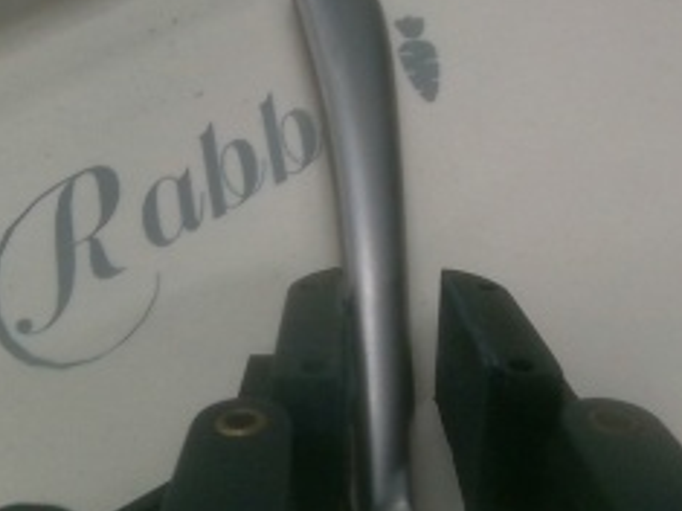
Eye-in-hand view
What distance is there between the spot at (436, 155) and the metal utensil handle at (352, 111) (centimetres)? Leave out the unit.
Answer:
2.7
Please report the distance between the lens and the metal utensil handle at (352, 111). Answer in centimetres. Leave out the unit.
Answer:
10.9
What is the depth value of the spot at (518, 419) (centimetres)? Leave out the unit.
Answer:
7.3
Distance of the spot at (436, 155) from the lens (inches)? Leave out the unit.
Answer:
5.1
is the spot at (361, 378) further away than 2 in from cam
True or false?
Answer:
True
